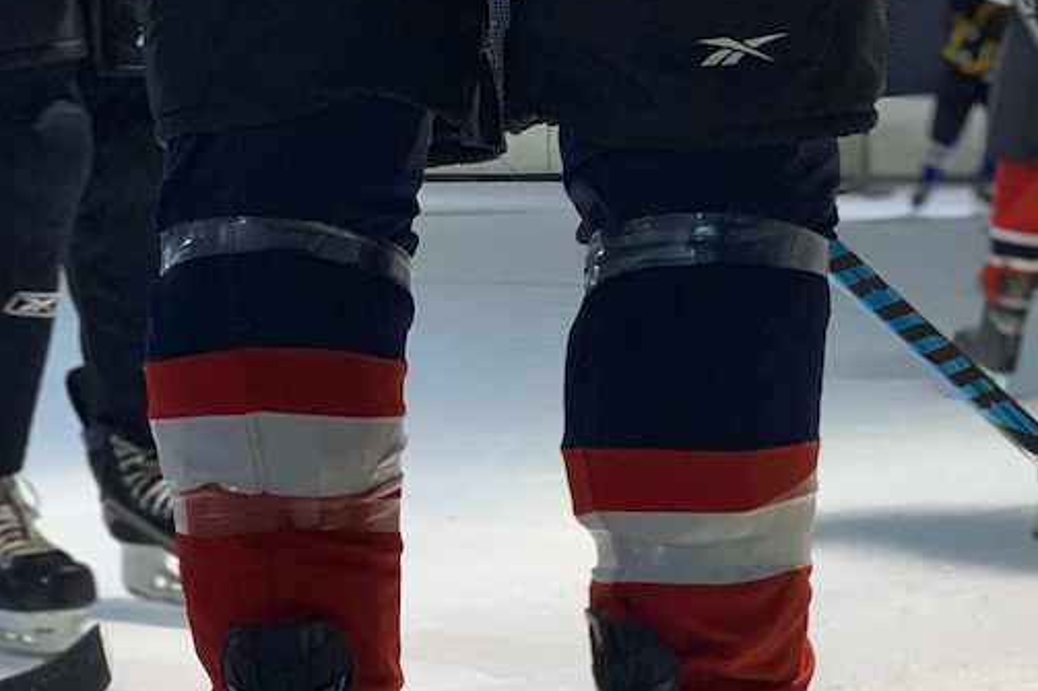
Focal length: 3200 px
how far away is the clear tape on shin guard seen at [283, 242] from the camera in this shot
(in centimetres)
It's roughly 216.6 centimetres from the lens.
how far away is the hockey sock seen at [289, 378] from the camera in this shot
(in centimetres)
It's roughly 217.4 centimetres from the lens.
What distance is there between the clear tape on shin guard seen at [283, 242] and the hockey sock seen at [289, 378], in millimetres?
Somewhere around 92 millimetres.
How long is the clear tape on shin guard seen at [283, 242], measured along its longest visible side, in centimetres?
I'd say 16.8 centimetres.
